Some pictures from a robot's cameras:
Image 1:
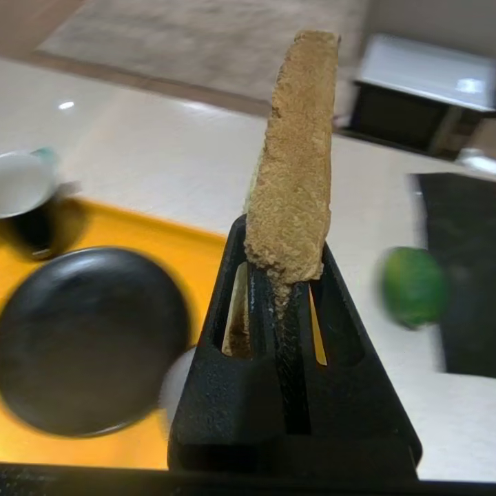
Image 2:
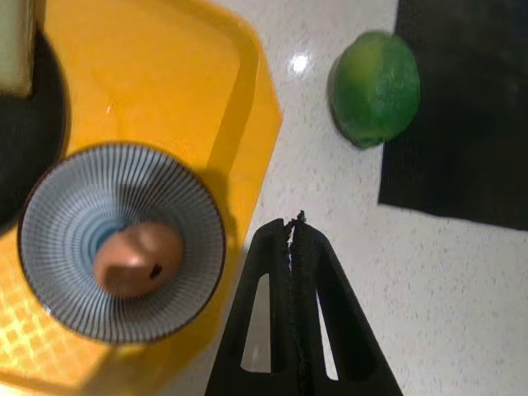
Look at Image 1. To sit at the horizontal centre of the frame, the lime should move left.
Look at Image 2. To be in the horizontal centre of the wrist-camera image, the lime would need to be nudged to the left.
